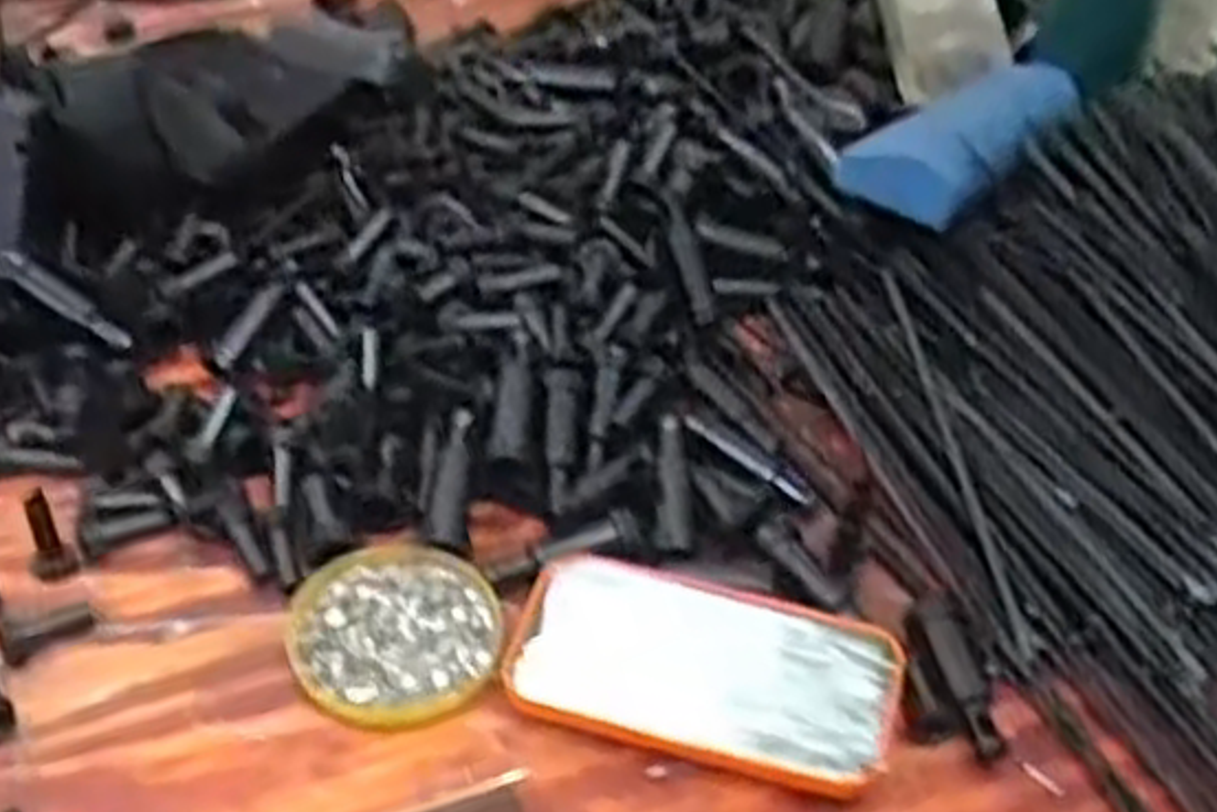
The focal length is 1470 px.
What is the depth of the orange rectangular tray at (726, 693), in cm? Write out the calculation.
Edge pixels: (517, 624), (897, 724)
Actual span ~ 15.2 cm
Span in the image = sqrt((897 - 517)**2 + (724 - 624)**2) = 393 px
Depth = focal length * actual span / span in the image = 1470 * 15.2 / 393 = 56.9 cm
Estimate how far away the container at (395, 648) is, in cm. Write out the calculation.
Edge pixels: (284, 633), (507, 633)
Actual span ~ 8.9 cm
Span in the image = 507 - 284 = 223 px
Depth = focal length * actual span / span in the image = 1470 * 8.9 / 223 = 58.7 cm
